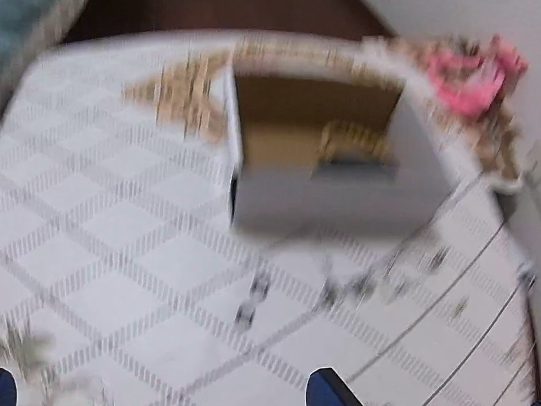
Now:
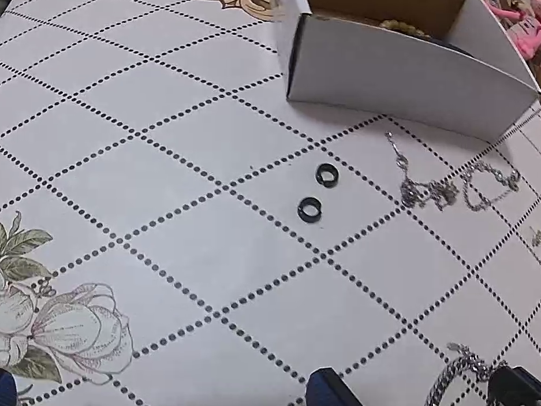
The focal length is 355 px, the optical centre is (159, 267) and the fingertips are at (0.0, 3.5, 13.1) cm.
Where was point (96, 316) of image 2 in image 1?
[91, 400]
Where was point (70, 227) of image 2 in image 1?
[67, 330]
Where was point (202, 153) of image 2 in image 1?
[165, 269]
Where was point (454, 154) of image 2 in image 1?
[380, 243]
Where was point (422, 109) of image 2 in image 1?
[348, 211]
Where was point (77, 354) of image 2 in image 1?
out of view
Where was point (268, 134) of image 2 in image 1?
[216, 249]
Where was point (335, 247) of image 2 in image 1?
[266, 339]
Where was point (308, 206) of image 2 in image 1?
[246, 308]
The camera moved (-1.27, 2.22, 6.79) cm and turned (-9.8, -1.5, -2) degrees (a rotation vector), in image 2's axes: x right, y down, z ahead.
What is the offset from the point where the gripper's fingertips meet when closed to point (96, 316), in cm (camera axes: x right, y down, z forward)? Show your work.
Match in image 1: (91, 400)
Lens distortion: too large to triangulate
Depth ≈ 17.8 cm
Right of the camera = (x - centre x) × depth / focal length = (96 - 159) × 17.8 / 355 = -3.2 cm
Down from the camera = (y - centre y) × depth / focal length = (316 - 267) × 17.8 / 355 = 2.5 cm
From the fingertips = (right, down, depth) - fingertips = (-3.2, 2.5, 17.8) - (0.0, 3.5, 13.1) = (-3.2, -1.0, 4.7) cm
Between the fingers? no
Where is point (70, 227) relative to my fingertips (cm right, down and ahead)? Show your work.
Match in image 1: (67, 330)
Lens distortion: too large to triangulate
Depth ≈ 19.3 cm
Right of the camera ≈ -5.0 cm
Down from the camera ≈ -2.2 cm
From the fingertips = (right, down, depth) - fingertips = (-5.0, -2.2, 19.3) - (0.0, 3.5, 13.1) = (-5.0, -5.7, 6.2) cm
Between the fingers? no
